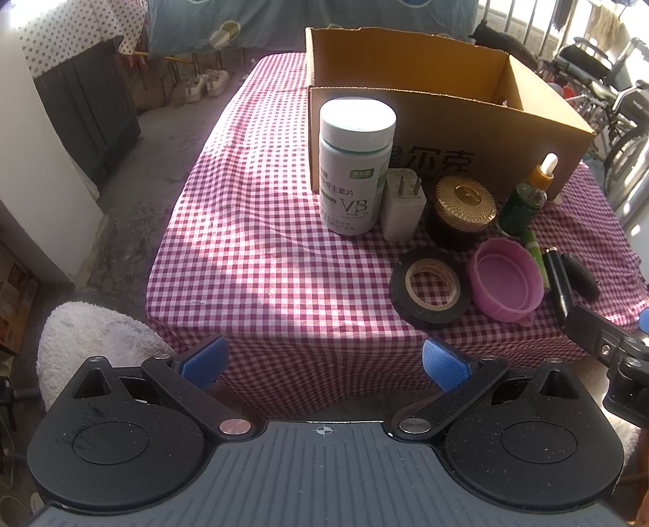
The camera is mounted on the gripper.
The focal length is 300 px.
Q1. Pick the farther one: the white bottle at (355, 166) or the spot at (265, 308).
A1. the spot at (265, 308)

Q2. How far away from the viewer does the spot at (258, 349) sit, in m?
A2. 0.216 m

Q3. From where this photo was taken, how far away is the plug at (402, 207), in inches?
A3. 8.4 in

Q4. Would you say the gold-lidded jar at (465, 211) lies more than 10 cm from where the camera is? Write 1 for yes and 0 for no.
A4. 1

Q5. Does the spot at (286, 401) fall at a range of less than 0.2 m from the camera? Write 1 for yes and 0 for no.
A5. 0

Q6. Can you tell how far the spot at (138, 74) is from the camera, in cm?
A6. 124.1 cm

